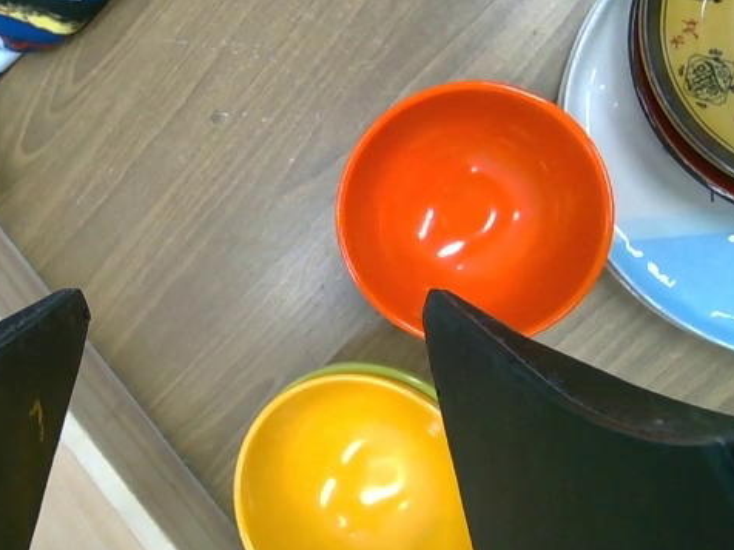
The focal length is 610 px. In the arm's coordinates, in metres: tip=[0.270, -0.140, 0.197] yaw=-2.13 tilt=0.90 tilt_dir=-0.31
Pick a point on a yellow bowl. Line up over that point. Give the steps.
Yellow bowl: pixel (344, 481)
Going straight down, the gripper lands at: (348, 268)
Error right in the picture ~ -0.005 m
Error up in the picture ~ -0.101 m
Picture right, in the arm's axes = (cos(yaw), sin(yaw)) = (cos(-2.13), sin(-2.13)) = (-0.531, -0.848)
Picture up, in the arm's axes = (-sin(yaw), cos(yaw)) = (0.848, -0.531)
Move = error right * picture right + error up * picture up = -0.005 * (-0.531, -0.848) + (-0.101) * (0.848, -0.531) = (-0.083, 0.058) m
Target = tip + move = (0.270, -0.140) + (-0.083, 0.058) = (0.187, -0.082) m
Distance to move = sqrt((-0.083)**2 + 0.058**2) = 0.101 m
Already lined up (within 0.02 m)? 0.101 >= 0.02, so no
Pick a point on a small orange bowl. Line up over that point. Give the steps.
Small orange bowl: pixel (475, 188)
Going straight down, the gripper lands at: (348, 268)
Error right in the picture ~ 0.054 m
Error up in the picture ~ 0.035 m
Picture right, in the arm's axes = (cos(yaw), sin(yaw)) = (cos(-2.13), sin(-2.13)) = (-0.531, -0.848)
Picture up, in the arm's axes = (-sin(yaw), cos(yaw)) = (0.848, -0.531)
Move = error right * picture right + error up * picture up = 0.054 * (-0.531, -0.848) + 0.035 * (0.848, -0.531) = (0.001, -0.064) m
Target = tip + move = (0.270, -0.140) + (0.001, -0.064) = (0.271, -0.204) m
Distance to move = sqrt(0.001**2 + (-0.064)**2) = 0.064 m
Already lined up (within 0.02 m)? 0.064 >= 0.02, so no
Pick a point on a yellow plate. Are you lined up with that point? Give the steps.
Yellow plate: pixel (703, 3)
Going straight down, the gripper lands at: (348, 268)
Error right in the picture ~ 0.142 m
Error up in the picture ~ 0.108 m
Picture right, in the arm's axes = (cos(yaw), sin(yaw)) = (cos(-2.13), sin(-2.13)) = (-0.531, -0.848)
Picture up, in the arm's axes = (-sin(yaw), cos(yaw)) = (0.848, -0.531)
Move = error right * picture right + error up * picture up = 0.142 * (-0.531, -0.848) + 0.108 * (0.848, -0.531) = (0.016, -0.178) m
Target = tip + move = (0.270, -0.140) + (0.016, -0.178) = (0.286, -0.318) m
Distance to move = sqrt(0.016**2 + (-0.178)**2) = 0.179 m
Lined up (within 0.02 m)? 0.179 >= 0.02, so no
